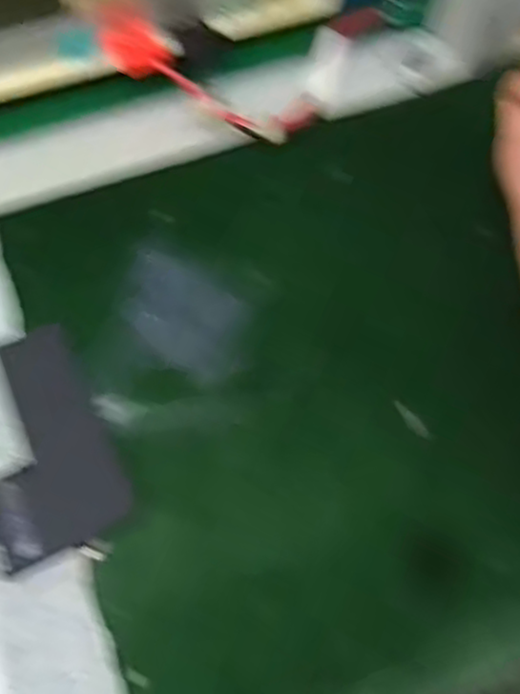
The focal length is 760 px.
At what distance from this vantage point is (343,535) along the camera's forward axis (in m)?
0.341

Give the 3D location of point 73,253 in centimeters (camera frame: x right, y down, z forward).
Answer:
(-10.0, -5.0, 39.8)

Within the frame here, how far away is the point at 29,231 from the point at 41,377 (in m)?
0.092

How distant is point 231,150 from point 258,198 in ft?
0.121

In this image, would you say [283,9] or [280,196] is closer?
[280,196]

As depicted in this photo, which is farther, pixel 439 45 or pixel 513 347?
pixel 439 45

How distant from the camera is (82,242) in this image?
1.320ft

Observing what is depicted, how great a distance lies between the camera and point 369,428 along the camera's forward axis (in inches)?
14.30

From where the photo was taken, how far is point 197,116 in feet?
1.418

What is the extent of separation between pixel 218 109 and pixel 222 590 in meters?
0.258

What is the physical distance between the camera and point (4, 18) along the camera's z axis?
397 millimetres

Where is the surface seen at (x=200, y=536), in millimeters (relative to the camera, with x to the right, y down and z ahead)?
(-26, 81, 338)

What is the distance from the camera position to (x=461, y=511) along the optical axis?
350 millimetres

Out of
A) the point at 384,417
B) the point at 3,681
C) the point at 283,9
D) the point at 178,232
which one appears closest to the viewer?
the point at 3,681

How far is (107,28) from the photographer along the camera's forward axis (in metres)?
0.427

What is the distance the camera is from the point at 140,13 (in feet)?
1.401

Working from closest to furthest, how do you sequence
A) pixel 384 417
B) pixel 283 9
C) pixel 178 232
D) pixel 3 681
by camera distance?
pixel 3 681
pixel 384 417
pixel 178 232
pixel 283 9

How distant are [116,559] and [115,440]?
0.174ft

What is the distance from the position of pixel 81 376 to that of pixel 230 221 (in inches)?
4.80

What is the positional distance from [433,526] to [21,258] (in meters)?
0.241

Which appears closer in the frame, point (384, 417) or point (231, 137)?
point (384, 417)

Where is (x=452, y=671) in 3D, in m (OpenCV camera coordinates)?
(0.073, 0.124, 0.322)

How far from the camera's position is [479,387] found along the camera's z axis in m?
0.369
